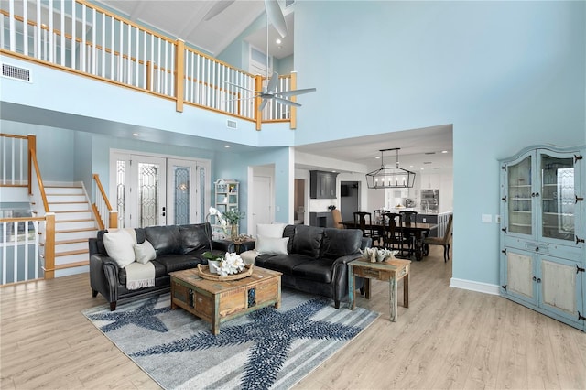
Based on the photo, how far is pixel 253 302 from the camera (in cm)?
322

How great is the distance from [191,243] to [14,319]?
7.26 feet

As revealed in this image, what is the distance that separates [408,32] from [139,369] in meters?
5.68

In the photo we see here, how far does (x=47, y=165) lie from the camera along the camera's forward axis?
740 centimetres

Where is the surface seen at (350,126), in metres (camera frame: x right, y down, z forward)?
(1.09, -1.29, 5.54)

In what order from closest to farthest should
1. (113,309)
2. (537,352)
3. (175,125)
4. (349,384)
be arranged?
(349,384) < (537,352) < (113,309) < (175,125)

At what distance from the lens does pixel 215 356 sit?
254 cm

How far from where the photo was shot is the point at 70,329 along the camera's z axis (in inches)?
121

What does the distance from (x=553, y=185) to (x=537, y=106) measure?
3.58ft

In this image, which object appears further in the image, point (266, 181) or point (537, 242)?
point (266, 181)

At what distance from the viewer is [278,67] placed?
9.85 m

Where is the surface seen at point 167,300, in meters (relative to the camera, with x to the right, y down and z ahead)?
(-1.67, 1.40, 3.87)

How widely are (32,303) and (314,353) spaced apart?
3.73m

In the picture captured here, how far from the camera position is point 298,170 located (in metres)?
9.22

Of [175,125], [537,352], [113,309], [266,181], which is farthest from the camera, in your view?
[266,181]

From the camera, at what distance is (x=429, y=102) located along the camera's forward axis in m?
4.65

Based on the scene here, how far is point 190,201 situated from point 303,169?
11.5ft

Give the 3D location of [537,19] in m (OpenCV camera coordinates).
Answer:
(3.15, -2.26, 3.77)

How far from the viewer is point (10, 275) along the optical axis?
288 inches

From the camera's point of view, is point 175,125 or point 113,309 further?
point 175,125

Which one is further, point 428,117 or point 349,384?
point 428,117

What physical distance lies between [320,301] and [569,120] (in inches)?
151

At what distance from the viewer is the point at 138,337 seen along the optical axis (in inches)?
113
